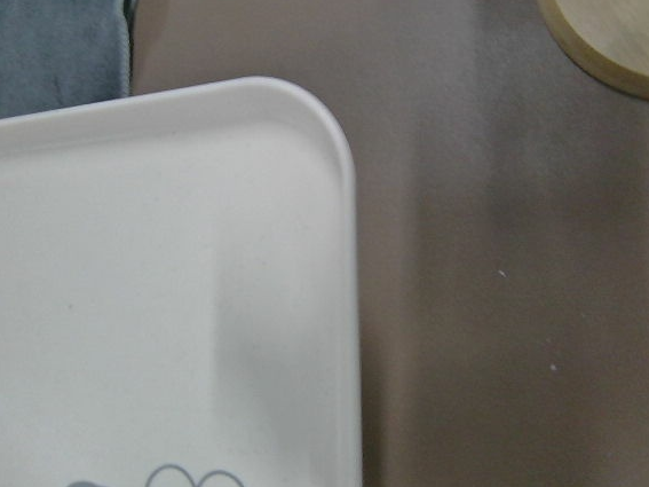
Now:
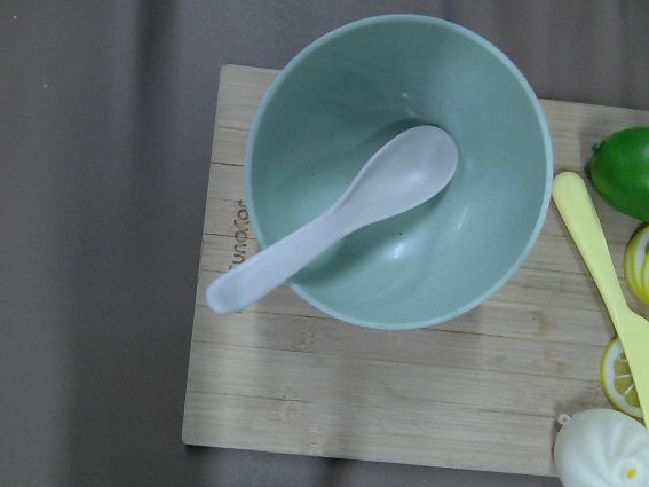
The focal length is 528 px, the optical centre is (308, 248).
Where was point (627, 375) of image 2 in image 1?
out of view
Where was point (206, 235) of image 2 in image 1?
out of view
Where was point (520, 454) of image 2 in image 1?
out of view
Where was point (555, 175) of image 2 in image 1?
out of view
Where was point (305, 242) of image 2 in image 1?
out of view
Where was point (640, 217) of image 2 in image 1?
out of view
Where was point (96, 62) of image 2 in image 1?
[620, 327]
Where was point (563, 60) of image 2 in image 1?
out of view
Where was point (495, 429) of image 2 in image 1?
out of view
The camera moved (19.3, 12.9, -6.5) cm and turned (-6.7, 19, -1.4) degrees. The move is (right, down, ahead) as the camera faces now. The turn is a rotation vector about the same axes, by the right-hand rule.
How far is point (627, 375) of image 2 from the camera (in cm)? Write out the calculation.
Same point in image 1: out of view, so can't triangulate
Depth ~ 33.3 cm
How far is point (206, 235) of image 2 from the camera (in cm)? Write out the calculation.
Same point in image 1: out of view, so can't triangulate
Depth ~ 33.2 cm
